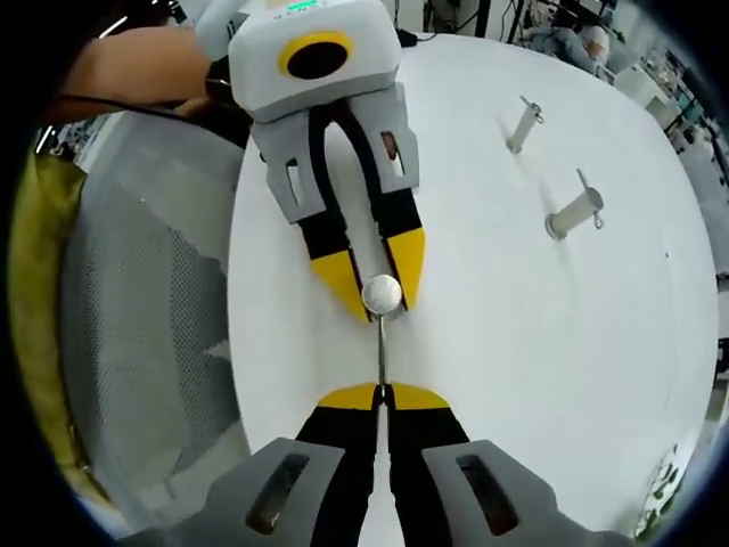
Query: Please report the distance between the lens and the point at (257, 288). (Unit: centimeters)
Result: Approx. 19 centimeters
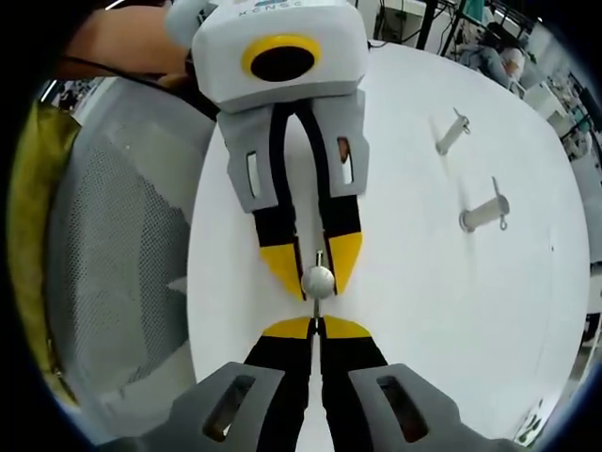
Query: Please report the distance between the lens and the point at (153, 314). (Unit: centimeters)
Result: Approx. 16 centimeters
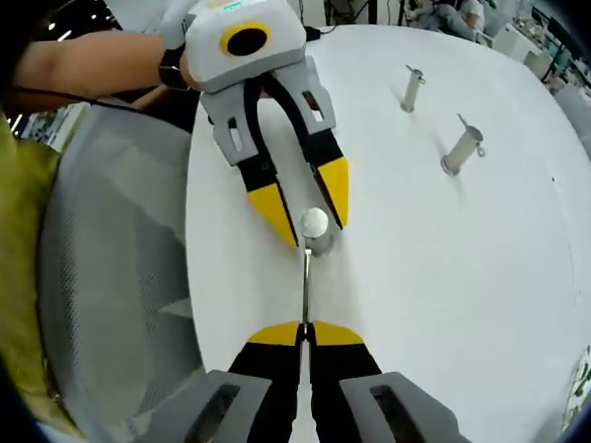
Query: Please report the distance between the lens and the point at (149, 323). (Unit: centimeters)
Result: Approx. 17 centimeters
